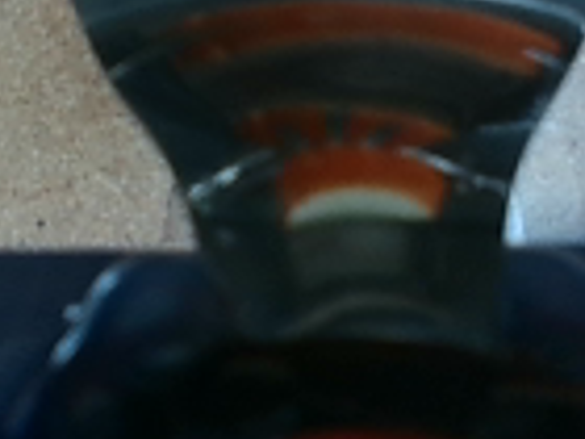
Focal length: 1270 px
**How far does the camera sit from point (x=119, y=135)?**
25.1cm

**Depth of point (x=39, y=14) from the viewer?**
24.4cm

**Tell me the distance between the camera and point (x=553, y=169).**
26.3cm

**Quick one: depth of point (x=10, y=219)?**
25.2cm

